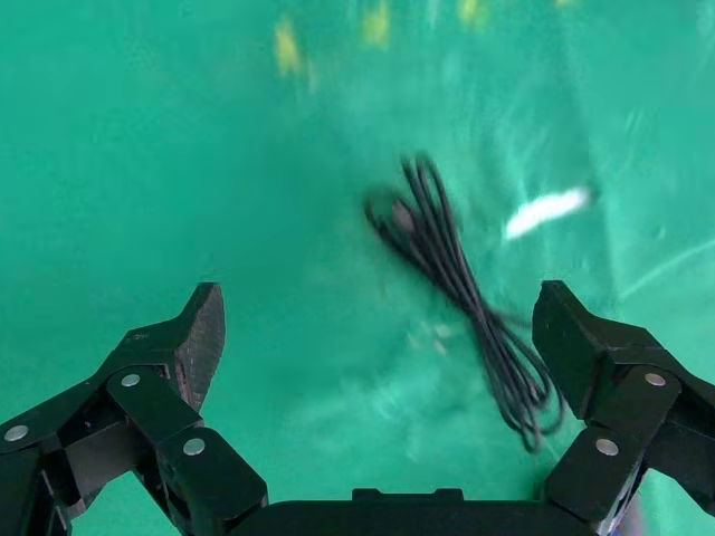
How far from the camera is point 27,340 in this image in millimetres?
195

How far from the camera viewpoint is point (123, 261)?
20.1 cm

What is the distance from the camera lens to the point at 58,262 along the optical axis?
195 millimetres

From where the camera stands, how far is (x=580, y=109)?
0.237 m

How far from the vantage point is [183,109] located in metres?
0.203

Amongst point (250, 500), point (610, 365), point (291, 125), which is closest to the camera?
point (250, 500)

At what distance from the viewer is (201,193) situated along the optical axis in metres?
0.206

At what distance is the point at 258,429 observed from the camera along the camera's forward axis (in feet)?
0.707

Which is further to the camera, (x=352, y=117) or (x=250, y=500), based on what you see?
(x=352, y=117)

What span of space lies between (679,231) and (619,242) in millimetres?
35

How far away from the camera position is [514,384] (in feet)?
0.789

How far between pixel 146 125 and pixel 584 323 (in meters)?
0.179

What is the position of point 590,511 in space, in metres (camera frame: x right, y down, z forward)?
(0.033, 0.034, 0.068)

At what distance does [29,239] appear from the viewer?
0.632 feet

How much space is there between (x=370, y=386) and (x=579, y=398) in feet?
0.381

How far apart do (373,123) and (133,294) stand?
0.418 ft

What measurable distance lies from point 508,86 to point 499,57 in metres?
0.014

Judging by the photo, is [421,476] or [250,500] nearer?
[250,500]

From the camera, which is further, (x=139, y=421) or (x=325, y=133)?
(x=325, y=133)

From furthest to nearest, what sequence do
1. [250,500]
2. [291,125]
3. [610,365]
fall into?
[291,125]
[610,365]
[250,500]

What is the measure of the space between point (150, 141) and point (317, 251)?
0.274 ft

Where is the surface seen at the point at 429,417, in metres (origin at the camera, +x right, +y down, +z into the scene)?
(0.034, 0.071, 0.231)

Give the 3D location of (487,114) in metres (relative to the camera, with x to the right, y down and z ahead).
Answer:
(0.061, -0.072, 0.228)
